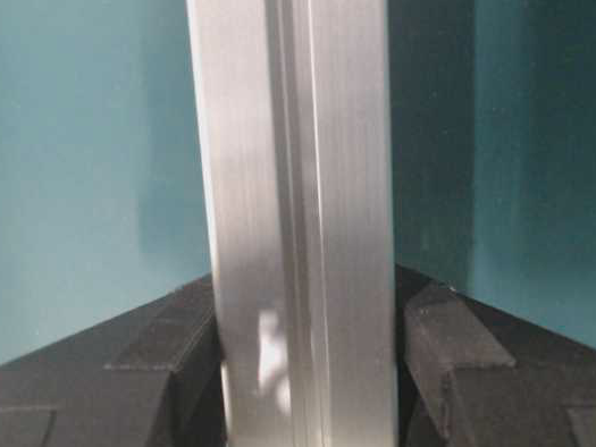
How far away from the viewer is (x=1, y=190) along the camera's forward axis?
0.173m

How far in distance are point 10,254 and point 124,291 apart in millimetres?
28

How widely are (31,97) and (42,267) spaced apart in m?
0.041

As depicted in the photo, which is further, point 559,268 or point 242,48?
point 559,268

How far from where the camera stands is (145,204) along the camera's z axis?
0.564ft

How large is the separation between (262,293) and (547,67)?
0.280 ft

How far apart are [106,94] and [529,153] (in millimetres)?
94

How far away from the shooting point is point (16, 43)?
0.164 metres

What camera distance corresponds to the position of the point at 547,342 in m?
0.096

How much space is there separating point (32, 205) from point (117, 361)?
0.312 feet

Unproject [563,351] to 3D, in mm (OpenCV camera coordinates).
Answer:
(34, 16, 93)

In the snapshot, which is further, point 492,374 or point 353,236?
point 353,236

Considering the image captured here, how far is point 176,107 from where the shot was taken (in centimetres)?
16.5

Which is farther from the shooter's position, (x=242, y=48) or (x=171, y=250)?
(x=171, y=250)

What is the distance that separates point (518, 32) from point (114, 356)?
109 mm

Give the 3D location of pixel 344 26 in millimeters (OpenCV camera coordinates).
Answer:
(7, -28, 106)

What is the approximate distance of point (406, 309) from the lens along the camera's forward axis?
0.113m

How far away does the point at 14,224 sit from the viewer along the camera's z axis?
176mm

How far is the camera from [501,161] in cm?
16.3

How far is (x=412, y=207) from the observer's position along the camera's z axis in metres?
0.167

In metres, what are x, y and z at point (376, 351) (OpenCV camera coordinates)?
(0.012, 0.020, 0.114)

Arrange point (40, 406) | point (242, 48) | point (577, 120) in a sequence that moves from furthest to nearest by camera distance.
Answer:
1. point (577, 120)
2. point (242, 48)
3. point (40, 406)

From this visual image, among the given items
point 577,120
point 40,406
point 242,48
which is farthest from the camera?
point 577,120
